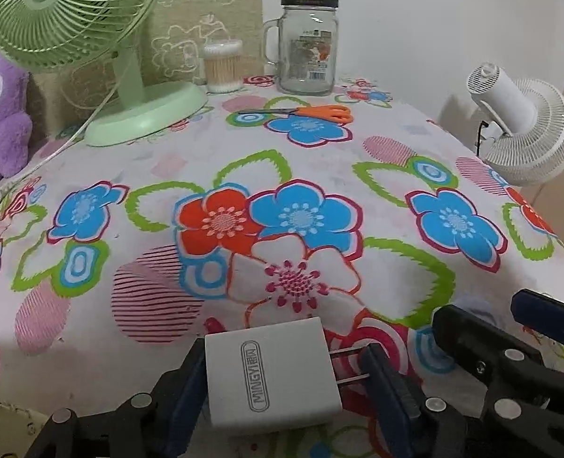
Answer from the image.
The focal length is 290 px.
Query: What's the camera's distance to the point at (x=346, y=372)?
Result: 4 inches
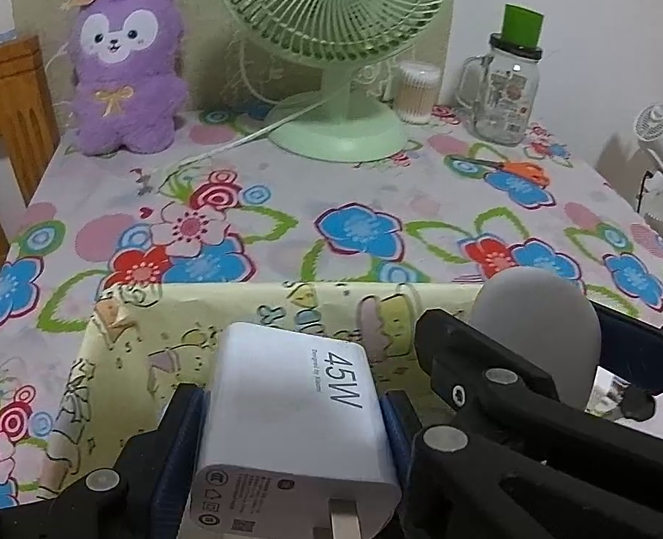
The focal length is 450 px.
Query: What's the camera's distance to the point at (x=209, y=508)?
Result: 4 inches
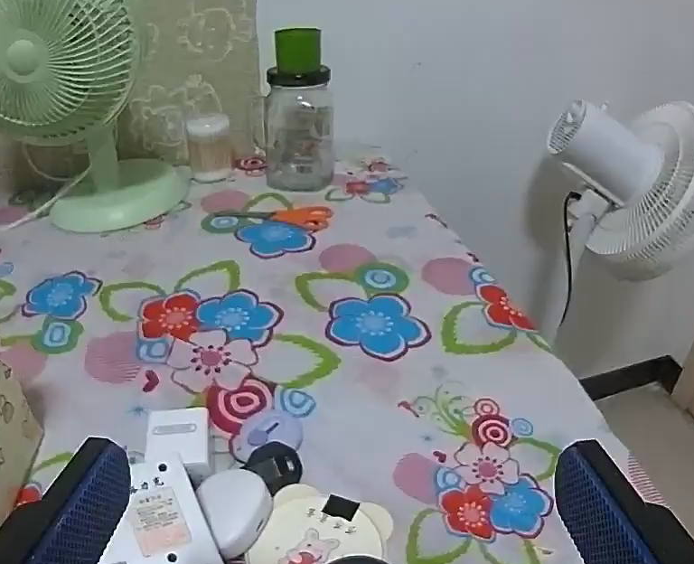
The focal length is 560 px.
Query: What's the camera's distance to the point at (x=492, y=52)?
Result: 30 inches
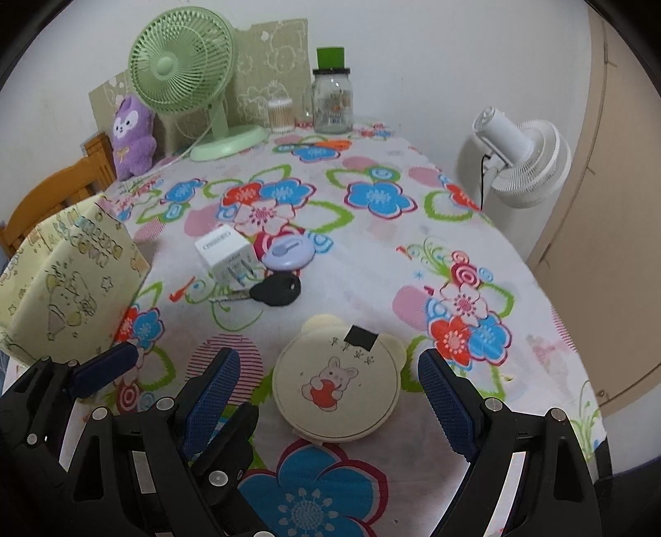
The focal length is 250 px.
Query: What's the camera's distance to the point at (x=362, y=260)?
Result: 8 inches
